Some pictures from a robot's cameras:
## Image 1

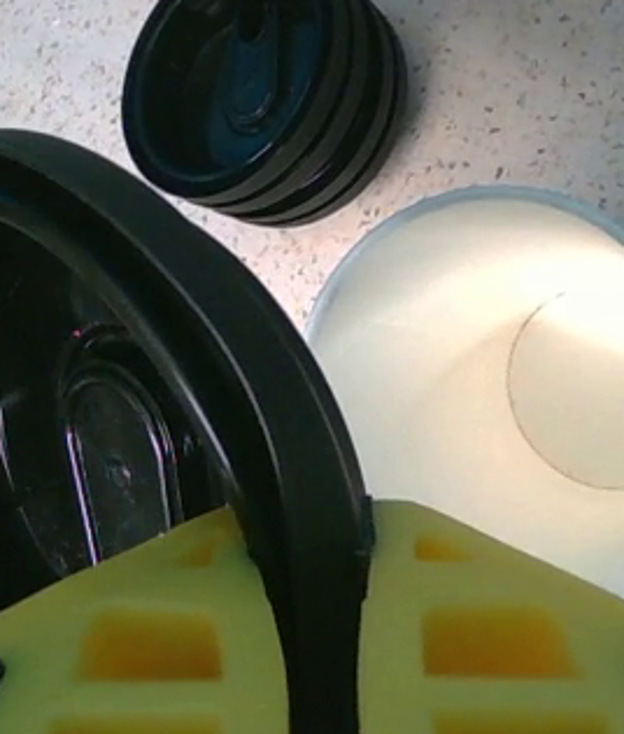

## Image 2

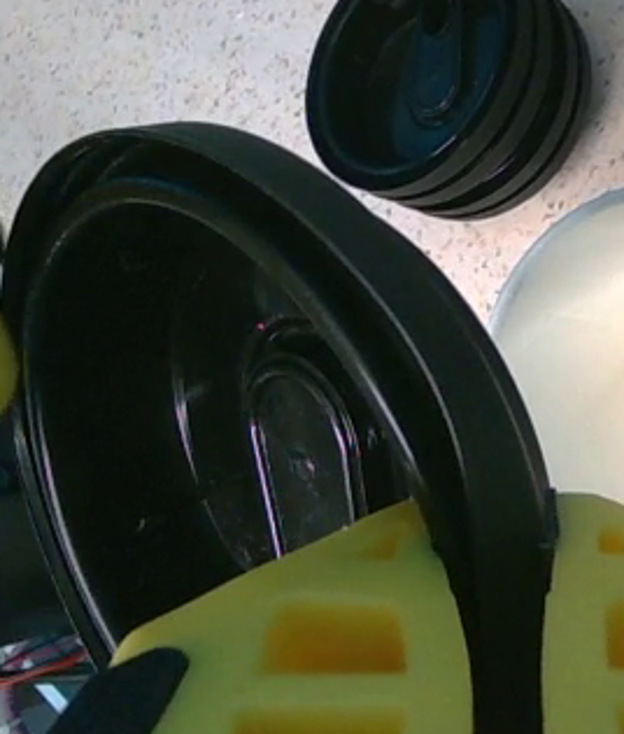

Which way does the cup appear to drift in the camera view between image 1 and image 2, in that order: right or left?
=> right
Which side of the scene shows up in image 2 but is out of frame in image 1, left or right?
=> left
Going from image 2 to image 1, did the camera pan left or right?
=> right
